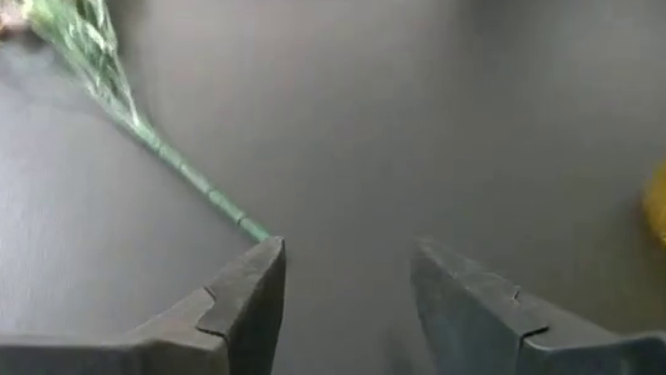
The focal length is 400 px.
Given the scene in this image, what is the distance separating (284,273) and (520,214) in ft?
0.341

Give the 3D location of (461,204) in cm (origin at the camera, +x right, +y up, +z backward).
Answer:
(5.1, -0.7, -16.3)

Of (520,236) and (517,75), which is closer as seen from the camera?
(520,236)

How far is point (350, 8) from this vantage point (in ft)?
0.850

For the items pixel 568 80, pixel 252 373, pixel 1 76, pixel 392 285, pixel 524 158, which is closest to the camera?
pixel 252 373

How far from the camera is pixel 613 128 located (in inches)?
7.10

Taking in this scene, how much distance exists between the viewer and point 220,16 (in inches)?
10.52

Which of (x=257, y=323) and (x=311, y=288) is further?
(x=311, y=288)

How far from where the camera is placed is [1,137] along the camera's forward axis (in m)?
0.212

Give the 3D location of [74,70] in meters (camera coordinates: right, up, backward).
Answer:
(-0.162, 0.073, -0.244)

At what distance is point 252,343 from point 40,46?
0.297m

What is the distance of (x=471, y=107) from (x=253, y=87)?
113 millimetres

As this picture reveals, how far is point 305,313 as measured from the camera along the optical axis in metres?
0.141

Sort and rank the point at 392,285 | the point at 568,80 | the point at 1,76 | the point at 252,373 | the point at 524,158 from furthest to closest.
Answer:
1. the point at 1,76
2. the point at 568,80
3. the point at 524,158
4. the point at 392,285
5. the point at 252,373

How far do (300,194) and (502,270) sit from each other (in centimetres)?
8.3

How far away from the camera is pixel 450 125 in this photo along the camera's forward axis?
0.190 metres

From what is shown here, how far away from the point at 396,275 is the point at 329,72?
123mm

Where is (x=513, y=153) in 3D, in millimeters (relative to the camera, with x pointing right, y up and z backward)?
(77, 14, -177)

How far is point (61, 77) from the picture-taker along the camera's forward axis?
0.241 m

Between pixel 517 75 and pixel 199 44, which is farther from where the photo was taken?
pixel 199 44

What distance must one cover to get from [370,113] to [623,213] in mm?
111

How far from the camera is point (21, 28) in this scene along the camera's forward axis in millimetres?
282

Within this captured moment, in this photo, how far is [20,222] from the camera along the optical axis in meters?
0.176
